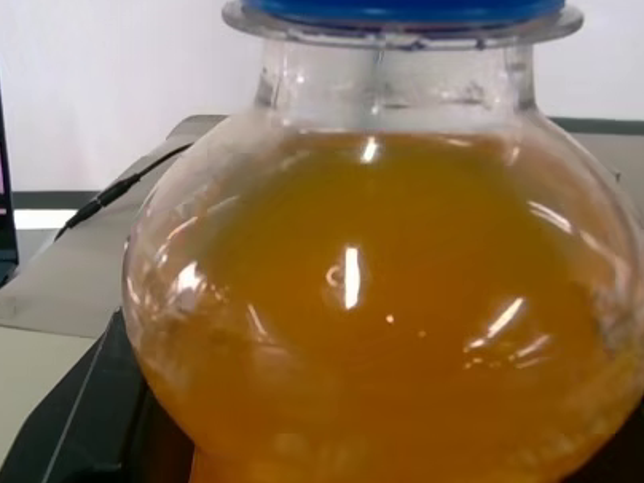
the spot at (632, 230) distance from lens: 7 centimeters
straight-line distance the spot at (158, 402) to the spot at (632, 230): 5 centimeters
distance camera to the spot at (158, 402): 7 centimeters
